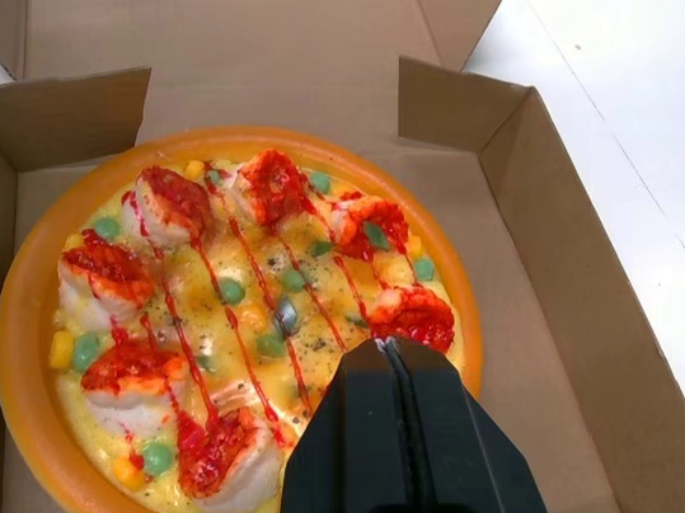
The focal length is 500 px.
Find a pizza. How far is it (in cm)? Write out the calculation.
Pixel: (224, 279)
Edge pixels: (85, 452), (383, 198)
Apparent size = √((383 − 85)² + (452 − 198)²) = 392 px
Actual size ≈ 13.3 cm
Depth = focal length × actual size / apparent size = 500 × 13.3 / 392 = 17.0 cm
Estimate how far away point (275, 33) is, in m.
0.256
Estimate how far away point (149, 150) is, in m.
0.196
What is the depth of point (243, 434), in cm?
15.3
